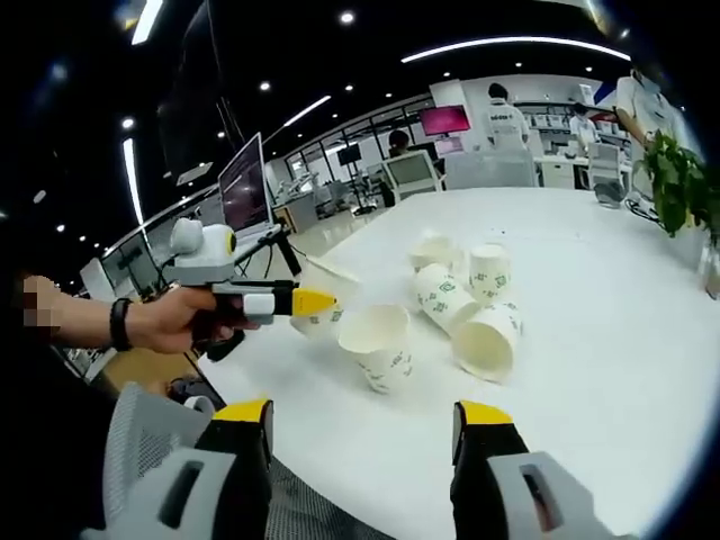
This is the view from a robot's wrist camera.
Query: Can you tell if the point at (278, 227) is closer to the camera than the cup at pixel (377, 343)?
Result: no
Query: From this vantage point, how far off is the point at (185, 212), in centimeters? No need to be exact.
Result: 419 cm
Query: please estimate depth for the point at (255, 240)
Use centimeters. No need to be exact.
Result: 49 cm
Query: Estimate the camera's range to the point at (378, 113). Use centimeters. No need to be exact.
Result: 434 cm
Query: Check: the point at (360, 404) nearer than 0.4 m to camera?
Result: yes
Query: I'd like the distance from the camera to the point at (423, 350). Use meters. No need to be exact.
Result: 0.29 m
